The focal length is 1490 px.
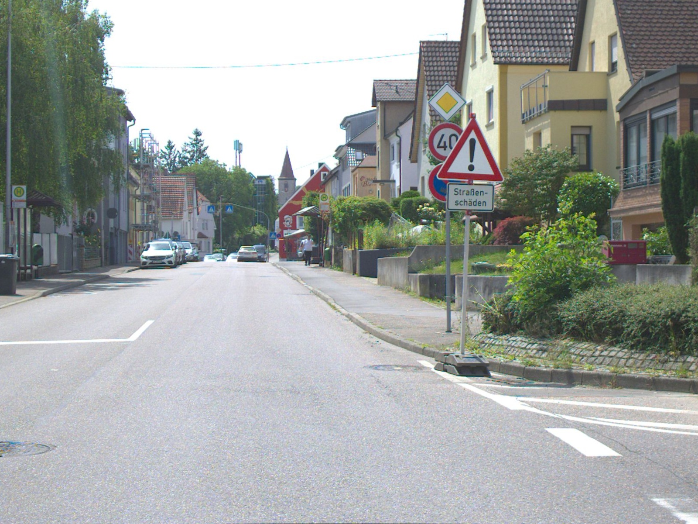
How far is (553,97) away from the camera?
1929 inches

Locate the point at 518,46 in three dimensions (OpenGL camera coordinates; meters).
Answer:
(6.51, 8.23, -57.69)

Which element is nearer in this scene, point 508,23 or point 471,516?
point 471,516

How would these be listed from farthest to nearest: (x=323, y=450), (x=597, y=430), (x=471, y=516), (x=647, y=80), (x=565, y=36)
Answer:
1. (x=565, y=36)
2. (x=647, y=80)
3. (x=597, y=430)
4. (x=323, y=450)
5. (x=471, y=516)

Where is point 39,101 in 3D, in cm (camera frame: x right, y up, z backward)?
(-1030, 532, -4958)

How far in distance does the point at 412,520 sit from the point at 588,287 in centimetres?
1048

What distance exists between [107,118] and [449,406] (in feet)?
132

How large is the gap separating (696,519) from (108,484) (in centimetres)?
346

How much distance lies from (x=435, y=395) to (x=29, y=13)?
3632 cm

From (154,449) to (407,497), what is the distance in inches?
99.7

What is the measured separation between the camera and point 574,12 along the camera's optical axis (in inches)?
2325

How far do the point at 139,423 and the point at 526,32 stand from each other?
48.3m

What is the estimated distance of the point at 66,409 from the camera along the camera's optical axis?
42.4ft

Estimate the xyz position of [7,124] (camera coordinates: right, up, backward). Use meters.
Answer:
(-11.11, 4.43, -48.48)

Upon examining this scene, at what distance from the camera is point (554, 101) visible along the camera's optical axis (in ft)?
161

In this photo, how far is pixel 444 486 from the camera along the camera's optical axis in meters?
9.13

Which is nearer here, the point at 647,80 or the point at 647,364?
the point at 647,364

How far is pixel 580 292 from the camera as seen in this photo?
60.2 ft

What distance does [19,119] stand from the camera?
1917 inches

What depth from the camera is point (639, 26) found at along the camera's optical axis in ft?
141

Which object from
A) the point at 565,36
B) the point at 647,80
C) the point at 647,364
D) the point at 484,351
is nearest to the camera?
the point at 647,364

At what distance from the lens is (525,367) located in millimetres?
17389

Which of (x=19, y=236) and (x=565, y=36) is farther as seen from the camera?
(x=565, y=36)
